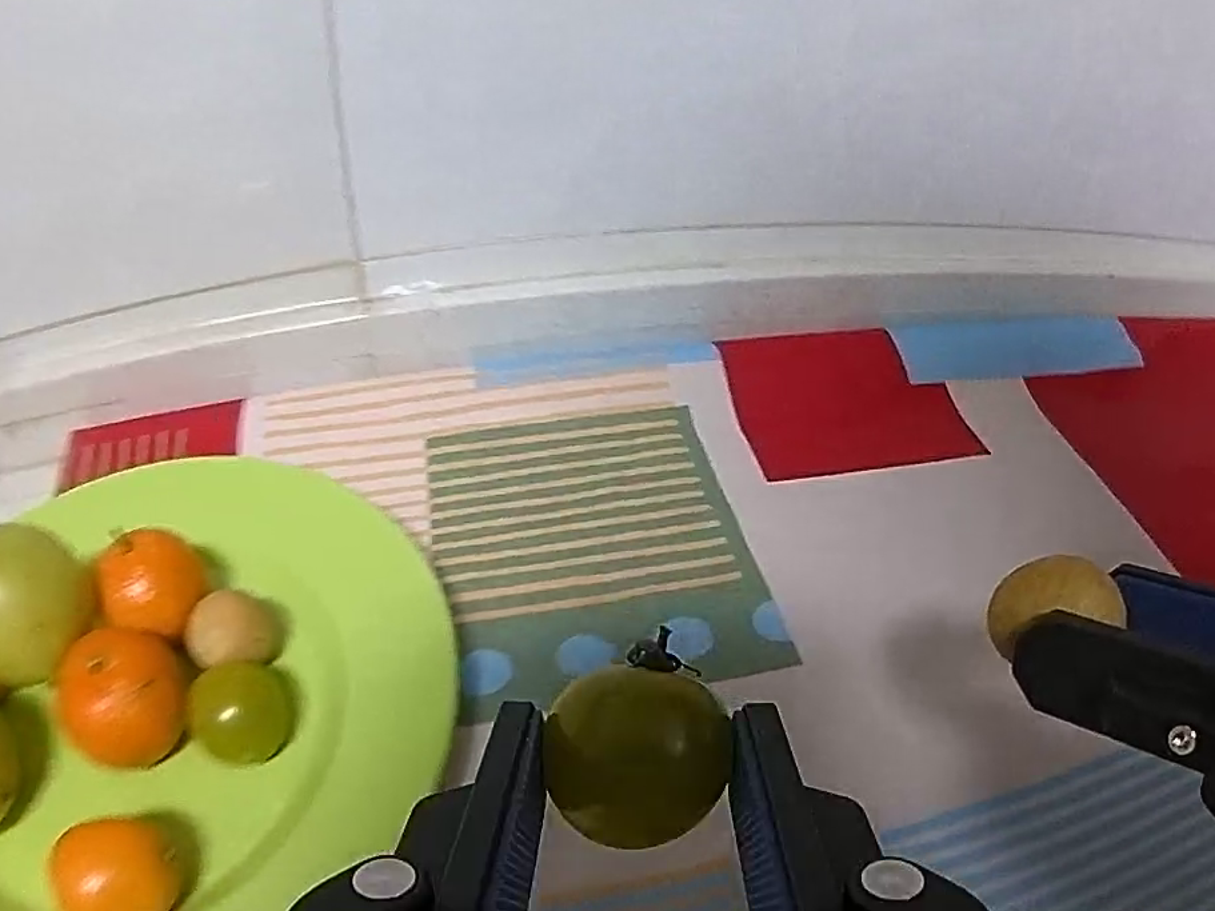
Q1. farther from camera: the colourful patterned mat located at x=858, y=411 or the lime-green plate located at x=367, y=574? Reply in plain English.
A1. The colourful patterned mat is the more distant one.

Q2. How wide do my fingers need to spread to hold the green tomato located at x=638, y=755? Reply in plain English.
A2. I'd put it at 1.1 inches.

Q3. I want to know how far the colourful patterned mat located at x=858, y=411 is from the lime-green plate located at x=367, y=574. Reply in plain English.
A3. About 8.2 inches, straight-line.

